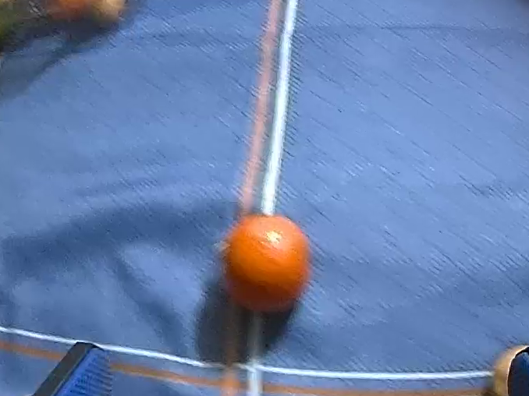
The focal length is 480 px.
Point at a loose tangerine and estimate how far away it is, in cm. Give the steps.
Position in the image: (267, 262)
Edges: (266, 214), (266, 314)
Span in the image = 314 − 214 = 100 px
True span ≈ 3.7 cm
Distance = focal length × true span / span in the image = 480 × 3.7 / 100 = 17.8 cm
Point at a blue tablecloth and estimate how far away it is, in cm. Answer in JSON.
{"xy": [454, 125], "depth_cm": 21.6}
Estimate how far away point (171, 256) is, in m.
0.20
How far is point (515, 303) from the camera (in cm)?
17.9
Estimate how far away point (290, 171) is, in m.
0.21
